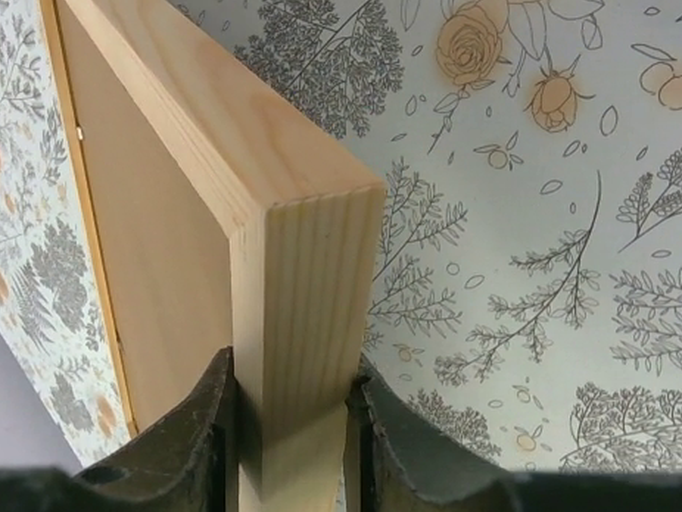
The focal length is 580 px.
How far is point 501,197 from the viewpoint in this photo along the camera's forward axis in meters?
0.241

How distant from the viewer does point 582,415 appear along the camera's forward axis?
0.250 metres

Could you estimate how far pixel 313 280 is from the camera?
0.102m

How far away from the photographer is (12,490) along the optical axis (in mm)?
32

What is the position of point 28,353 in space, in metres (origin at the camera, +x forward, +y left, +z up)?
(0.752, 0.427, -0.133)

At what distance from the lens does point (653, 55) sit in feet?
0.630

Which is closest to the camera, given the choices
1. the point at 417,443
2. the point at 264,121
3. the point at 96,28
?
the point at 417,443

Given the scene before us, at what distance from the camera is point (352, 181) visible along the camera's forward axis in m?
0.098

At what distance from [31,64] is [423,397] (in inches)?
15.64

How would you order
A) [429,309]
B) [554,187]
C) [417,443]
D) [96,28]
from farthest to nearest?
[429,309] > [554,187] > [96,28] > [417,443]

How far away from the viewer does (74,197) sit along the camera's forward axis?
488 millimetres

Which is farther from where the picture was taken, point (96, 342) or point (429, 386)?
point (96, 342)

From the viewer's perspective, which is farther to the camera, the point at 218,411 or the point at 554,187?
the point at 554,187

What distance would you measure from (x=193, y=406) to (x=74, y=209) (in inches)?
17.75

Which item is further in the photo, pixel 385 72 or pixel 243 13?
pixel 243 13

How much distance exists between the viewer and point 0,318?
778mm

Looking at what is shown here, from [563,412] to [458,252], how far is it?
0.277ft

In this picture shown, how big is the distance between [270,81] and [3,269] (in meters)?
0.556

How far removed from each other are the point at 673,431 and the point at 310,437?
0.173m

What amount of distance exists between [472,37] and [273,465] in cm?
17.6

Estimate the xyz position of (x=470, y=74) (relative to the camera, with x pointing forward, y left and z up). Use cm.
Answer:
(23.1, -5.0, 7.0)

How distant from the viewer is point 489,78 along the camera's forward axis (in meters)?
0.227

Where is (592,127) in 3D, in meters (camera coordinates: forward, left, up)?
(0.210, -0.088, 0.045)
